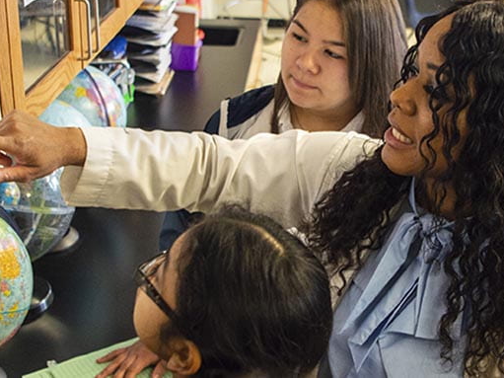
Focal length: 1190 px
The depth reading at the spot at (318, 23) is 2.28 m.
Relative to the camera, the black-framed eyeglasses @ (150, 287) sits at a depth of 1.66 m.
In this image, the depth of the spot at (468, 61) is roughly 1.60 m.
